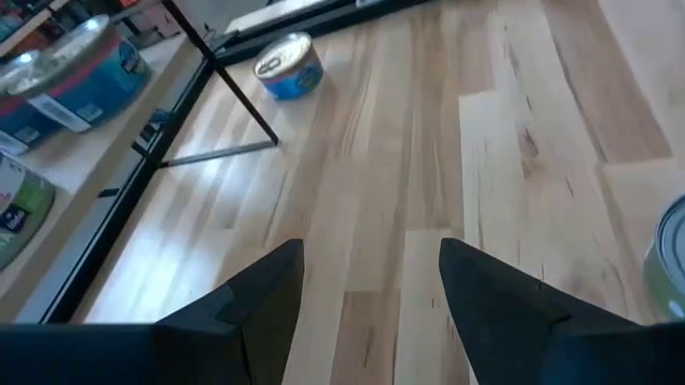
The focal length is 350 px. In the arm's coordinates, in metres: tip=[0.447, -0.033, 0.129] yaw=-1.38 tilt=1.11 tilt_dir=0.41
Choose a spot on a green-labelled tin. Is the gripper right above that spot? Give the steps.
Green-labelled tin: pixel (27, 191)
Spot straight below the gripper: (453, 366)
Error right in the picture: about -0.198 m
Error up in the picture: about 0.073 m
Picture right, in the arm's axes = (cos(yaw), sin(yaw)) = (cos(-1.38), sin(-1.38)) = (0.190, -0.982)
Picture up, in the arm's axes = (-sin(yaw), cos(yaw)) = (0.982, 0.190)
Move = error right * picture right + error up * picture up = -0.198 * (0.190, -0.982) + 0.073 * (0.982, 0.190) = (0.034, 0.208) m
New position = tip + move = (0.447, -0.033) + (0.034, 0.208) = (0.481, 0.175) m
Length of the move = sqrt(0.034^2 + 0.208^2) = 0.211 m
Lined up (within 0.02 m)? 0.211 >= 0.02, so no
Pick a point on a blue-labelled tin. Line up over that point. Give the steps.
Blue-labelled tin: pixel (289, 71)
Spot straight below the gripper: (453, 366)
Error right in the picture: about -0.121 m
Error up in the picture: about 0.330 m
Picture right, in the arm's axes = (cos(yaw), sin(yaw)) = (cos(-1.38), sin(-1.38)) = (0.190, -0.982)
Picture up, in the arm's axes = (-sin(yaw), cos(yaw)) = (0.982, 0.190)
Move = error right * picture right + error up * picture up = -0.121 * (0.190, -0.982) + 0.330 * (0.982, 0.190) = (0.301, 0.182) m
New position = tip + move = (0.447, -0.033) + (0.301, 0.182) = (0.748, 0.149) m
Length of the move = sqrt(0.301^2 + 0.182^2) = 0.352 m
Lined up to begin with (within 0.02 m)? 0.352 >= 0.02, so no
